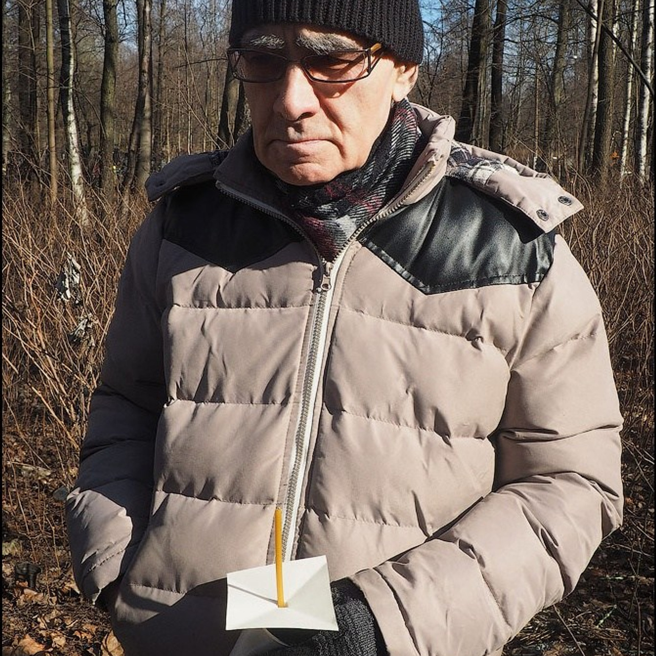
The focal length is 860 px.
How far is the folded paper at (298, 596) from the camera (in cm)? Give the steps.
Edges: (226, 593), (331, 593)
True size: about 9.8 cm
Apparent size = 331 - 226 = 105 px
Depth = focal length * true size / apparent size = 860 * 9.8 / 105 = 80.3 cm
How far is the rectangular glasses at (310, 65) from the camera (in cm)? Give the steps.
Edges: (229, 65), (379, 60)
True size: about 14.6 cm
Apparent size = sqrt((379 - 229)^2 + (65 - 60)^2) = 150 px
Depth = focal length * true size / apparent size = 860 * 14.6 / 150 = 83.7 cm
